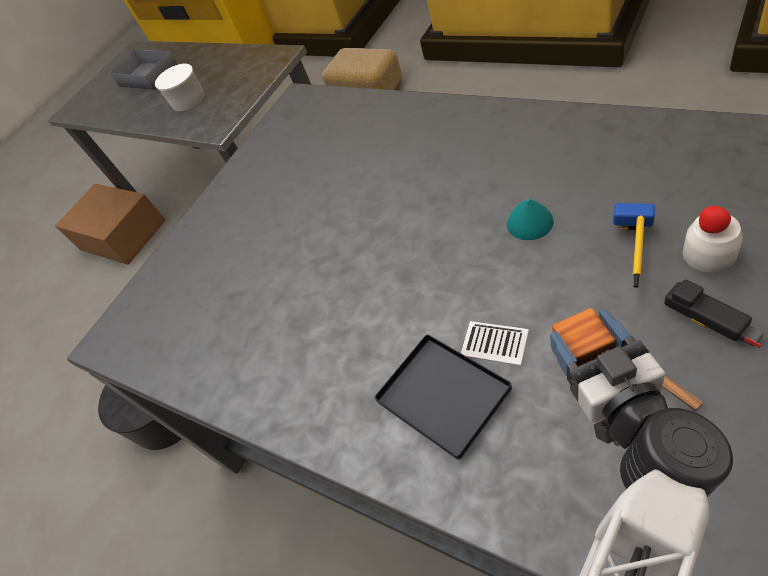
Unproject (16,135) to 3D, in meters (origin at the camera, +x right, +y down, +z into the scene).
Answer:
(-2.942, -1.221, 4.576)

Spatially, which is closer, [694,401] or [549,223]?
[694,401]

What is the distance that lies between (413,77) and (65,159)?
2580mm

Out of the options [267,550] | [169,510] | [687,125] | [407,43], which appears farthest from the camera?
[407,43]

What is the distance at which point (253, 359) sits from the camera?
1483 millimetres

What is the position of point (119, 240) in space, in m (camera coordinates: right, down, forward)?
(-1.452, -0.261, 3.138)

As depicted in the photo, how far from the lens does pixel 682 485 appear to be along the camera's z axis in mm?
574

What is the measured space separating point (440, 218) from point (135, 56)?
2.261 metres

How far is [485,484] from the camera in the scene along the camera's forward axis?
113.9 cm

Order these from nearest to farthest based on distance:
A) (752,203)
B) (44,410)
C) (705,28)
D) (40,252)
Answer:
(752,203) < (44,410) < (705,28) < (40,252)

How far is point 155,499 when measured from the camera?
230.1 centimetres

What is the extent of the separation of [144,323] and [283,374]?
1.713 feet

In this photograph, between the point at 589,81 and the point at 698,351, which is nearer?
the point at 698,351

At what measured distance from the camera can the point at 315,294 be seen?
155.7 cm

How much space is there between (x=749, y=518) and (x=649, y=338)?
38.1 cm

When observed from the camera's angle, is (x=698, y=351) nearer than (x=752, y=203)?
Yes

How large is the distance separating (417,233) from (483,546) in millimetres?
824

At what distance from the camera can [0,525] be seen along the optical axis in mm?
2429

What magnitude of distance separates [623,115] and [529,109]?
27.5 cm

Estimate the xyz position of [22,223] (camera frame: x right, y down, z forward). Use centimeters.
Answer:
(-239.2, -42.7, 378.3)

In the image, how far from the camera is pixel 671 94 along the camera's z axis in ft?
9.377

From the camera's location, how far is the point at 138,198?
319.7 cm

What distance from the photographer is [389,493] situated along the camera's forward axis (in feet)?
3.872
